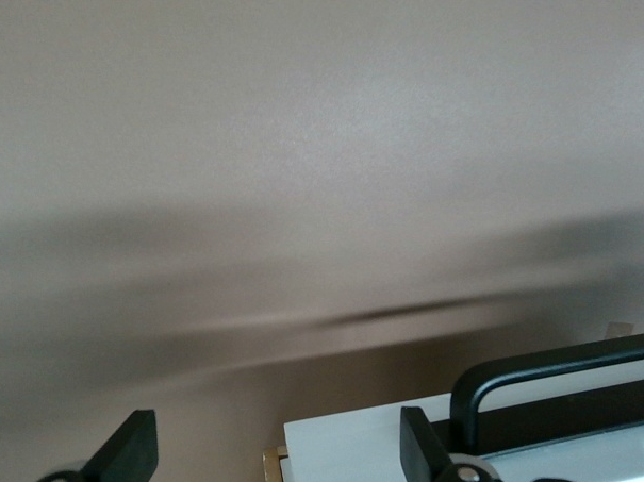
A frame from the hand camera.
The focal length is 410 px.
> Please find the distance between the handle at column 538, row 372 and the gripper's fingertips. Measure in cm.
12.8
